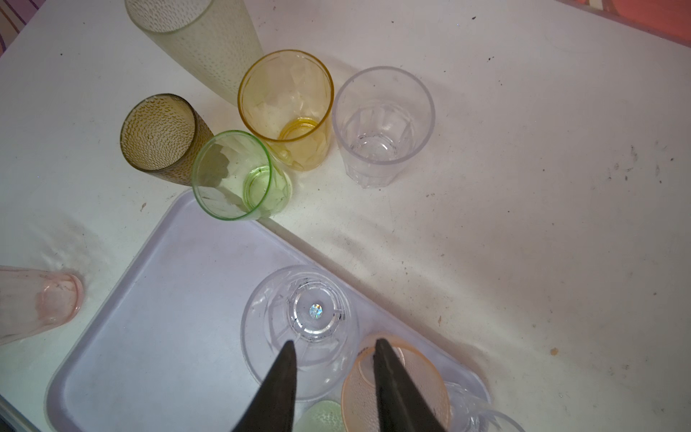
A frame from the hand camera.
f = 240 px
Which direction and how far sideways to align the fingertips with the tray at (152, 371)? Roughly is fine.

Left: 19 centimetres.

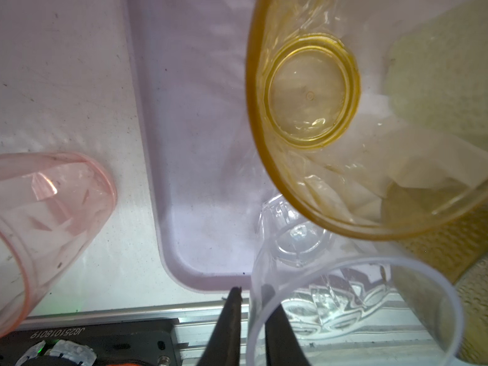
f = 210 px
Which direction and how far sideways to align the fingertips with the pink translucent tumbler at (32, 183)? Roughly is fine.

Left: 10 centimetres.

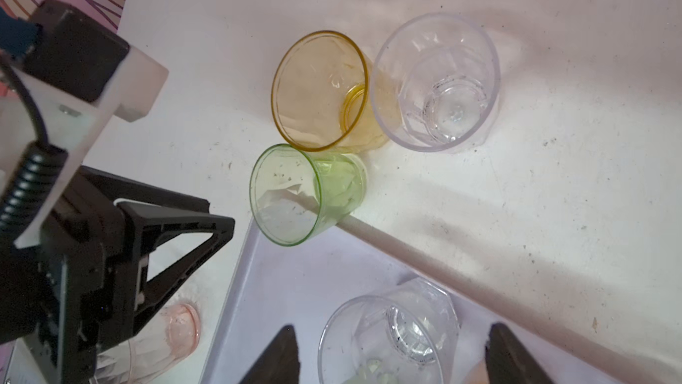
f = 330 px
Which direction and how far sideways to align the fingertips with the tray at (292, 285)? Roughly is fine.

Left: 10 centimetres.

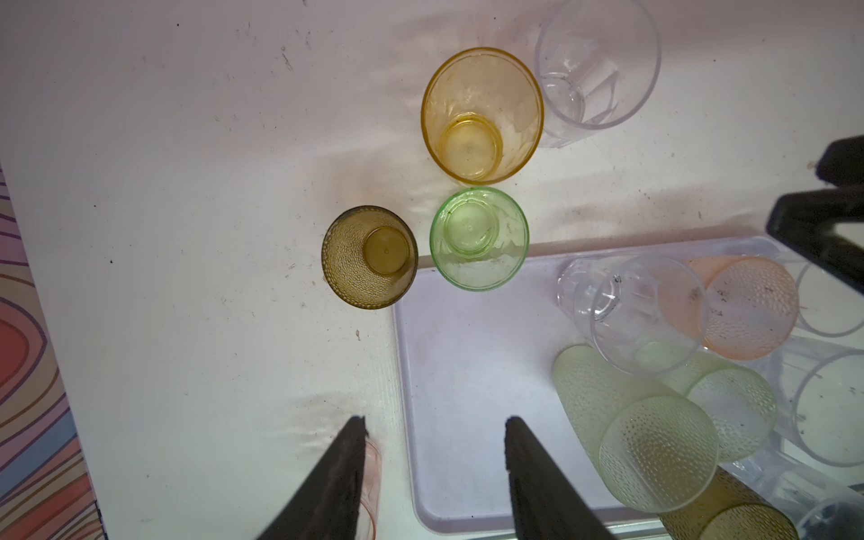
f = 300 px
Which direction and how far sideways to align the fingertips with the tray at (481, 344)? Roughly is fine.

Right: 5 centimetres.

